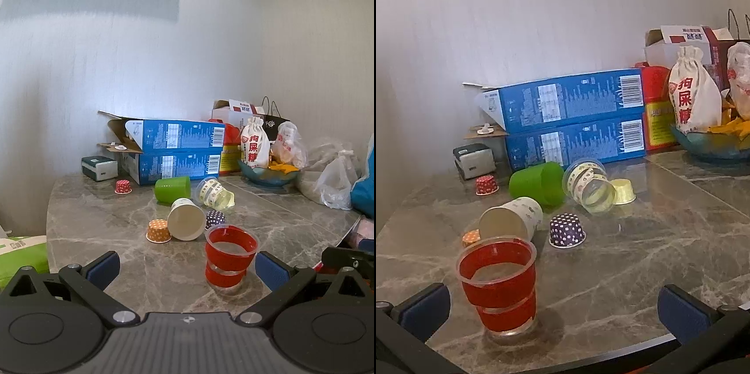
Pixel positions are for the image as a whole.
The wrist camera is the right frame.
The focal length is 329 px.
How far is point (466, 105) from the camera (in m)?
0.869
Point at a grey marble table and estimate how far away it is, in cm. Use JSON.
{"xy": [712, 232], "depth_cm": 38.5}
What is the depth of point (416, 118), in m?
0.855
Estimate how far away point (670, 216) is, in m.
0.444
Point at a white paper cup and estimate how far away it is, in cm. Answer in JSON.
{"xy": [510, 219], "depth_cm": 39.6}
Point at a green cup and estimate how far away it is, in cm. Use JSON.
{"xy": [539, 184], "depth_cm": 51.8}
